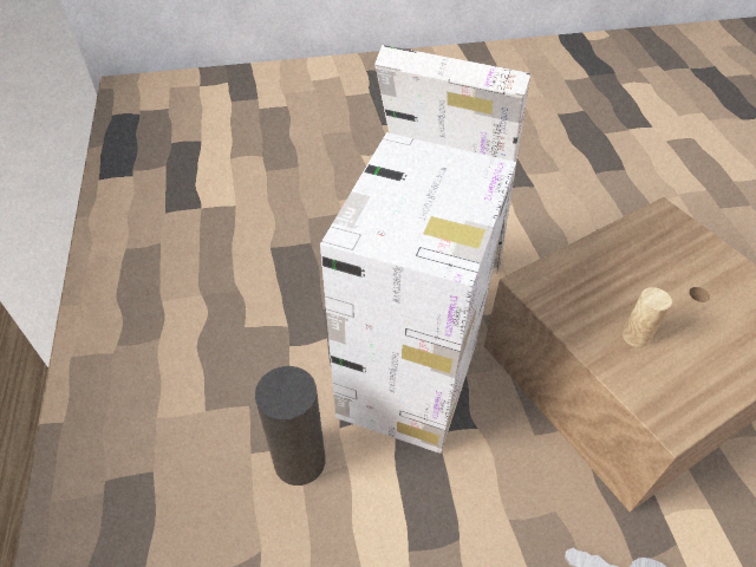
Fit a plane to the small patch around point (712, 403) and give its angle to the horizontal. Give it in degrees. 0
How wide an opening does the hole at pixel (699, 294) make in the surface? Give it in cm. 1.1
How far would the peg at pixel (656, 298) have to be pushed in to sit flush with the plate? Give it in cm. 3.0
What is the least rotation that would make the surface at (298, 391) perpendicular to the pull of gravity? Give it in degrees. 0
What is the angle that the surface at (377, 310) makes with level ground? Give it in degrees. 90
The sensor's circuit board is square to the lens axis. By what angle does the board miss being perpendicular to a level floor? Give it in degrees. 49
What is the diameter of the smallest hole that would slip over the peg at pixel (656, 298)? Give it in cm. 1.4
